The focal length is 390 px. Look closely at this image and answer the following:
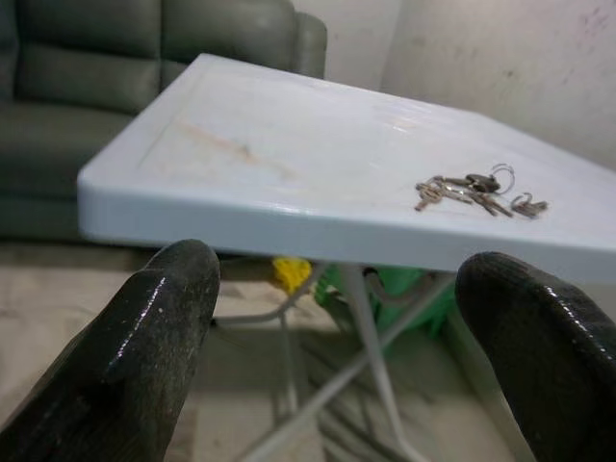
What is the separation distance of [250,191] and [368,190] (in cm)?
12.1

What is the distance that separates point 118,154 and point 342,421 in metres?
0.89

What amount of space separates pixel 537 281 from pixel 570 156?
0.87 m

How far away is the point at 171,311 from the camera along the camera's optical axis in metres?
0.07

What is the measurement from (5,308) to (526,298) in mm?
1362

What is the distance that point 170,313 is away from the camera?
0.07 meters

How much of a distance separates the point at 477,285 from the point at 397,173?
1.194 feet

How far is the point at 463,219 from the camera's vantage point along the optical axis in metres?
0.37

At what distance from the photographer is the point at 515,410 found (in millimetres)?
80

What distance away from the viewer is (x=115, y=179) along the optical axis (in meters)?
0.29

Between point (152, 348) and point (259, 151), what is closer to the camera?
point (152, 348)

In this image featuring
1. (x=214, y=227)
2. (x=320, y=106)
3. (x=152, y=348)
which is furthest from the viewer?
(x=320, y=106)

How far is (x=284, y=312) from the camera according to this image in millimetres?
1095

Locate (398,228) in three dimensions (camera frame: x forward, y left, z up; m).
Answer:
(0.331, -0.073, -0.001)

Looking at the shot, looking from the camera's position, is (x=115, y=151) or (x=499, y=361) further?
(x=115, y=151)

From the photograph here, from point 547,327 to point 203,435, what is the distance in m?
0.97

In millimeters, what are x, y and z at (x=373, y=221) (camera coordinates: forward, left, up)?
(327, -51, 5)

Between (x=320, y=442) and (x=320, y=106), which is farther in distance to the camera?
(x=320, y=442)

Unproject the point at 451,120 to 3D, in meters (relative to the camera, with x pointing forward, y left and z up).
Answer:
(0.864, -0.308, 0.237)

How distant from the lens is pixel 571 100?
957 mm

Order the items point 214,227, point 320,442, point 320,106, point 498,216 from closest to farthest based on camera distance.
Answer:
1. point 214,227
2. point 498,216
3. point 320,106
4. point 320,442

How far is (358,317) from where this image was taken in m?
0.65

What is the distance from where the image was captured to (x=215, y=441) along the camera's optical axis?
873 mm
